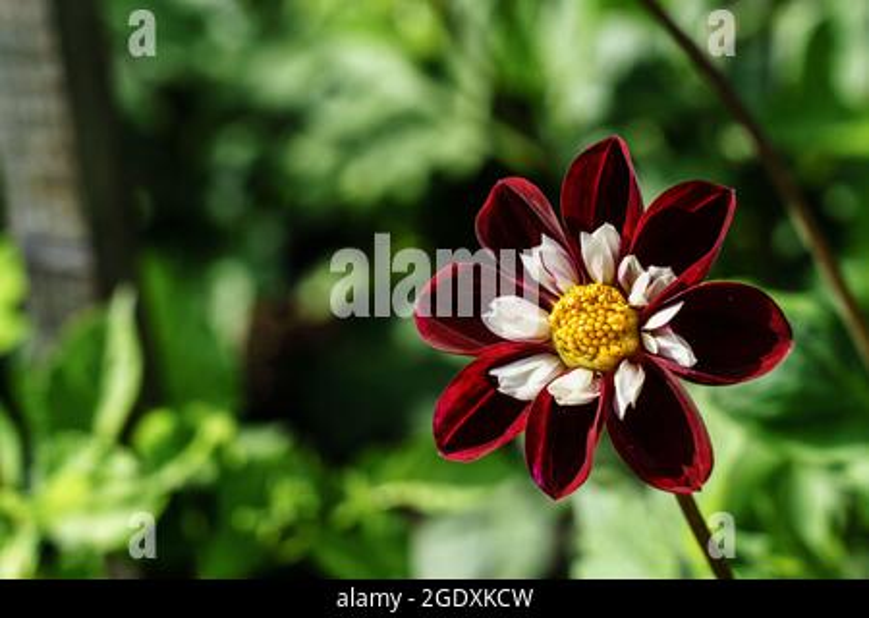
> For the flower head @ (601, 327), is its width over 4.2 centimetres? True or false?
True.
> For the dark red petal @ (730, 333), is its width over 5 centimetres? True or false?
False.
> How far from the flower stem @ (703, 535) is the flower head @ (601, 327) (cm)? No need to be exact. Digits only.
5
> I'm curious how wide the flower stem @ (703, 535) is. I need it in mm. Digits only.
3
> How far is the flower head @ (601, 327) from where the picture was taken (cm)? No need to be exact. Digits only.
49
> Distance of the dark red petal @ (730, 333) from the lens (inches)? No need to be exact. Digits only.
19
